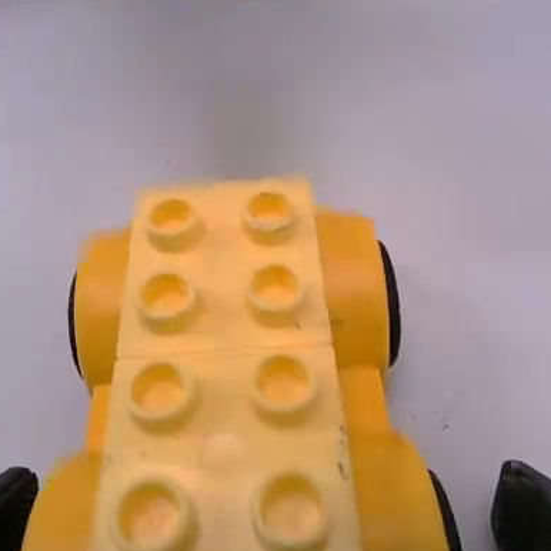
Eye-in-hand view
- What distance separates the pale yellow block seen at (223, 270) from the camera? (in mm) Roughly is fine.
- Close to 91 millimetres.
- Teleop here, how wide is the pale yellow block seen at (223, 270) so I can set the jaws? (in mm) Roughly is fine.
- About 31 millimetres.
